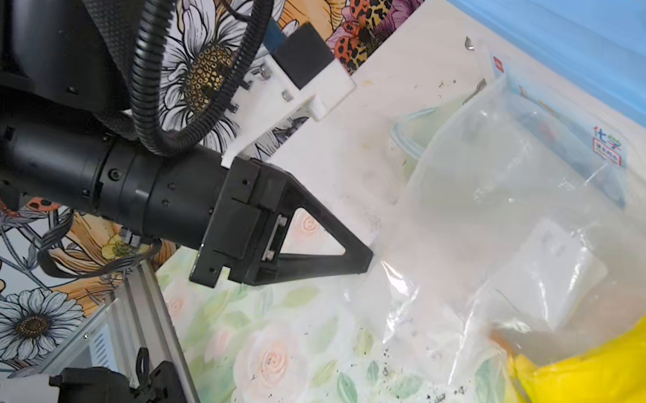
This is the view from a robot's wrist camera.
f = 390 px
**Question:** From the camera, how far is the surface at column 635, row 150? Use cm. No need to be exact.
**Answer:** Estimated at 25 cm.

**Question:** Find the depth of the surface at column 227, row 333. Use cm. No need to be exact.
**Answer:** Looks like 52 cm.

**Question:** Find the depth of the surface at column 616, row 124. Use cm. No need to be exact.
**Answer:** Its depth is about 25 cm.

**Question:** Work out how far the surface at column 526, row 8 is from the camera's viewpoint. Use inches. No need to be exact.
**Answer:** Estimated at 11 in.

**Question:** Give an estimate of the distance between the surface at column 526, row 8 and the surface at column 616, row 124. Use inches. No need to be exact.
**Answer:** Close to 4 in.

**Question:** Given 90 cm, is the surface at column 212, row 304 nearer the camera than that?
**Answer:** Yes

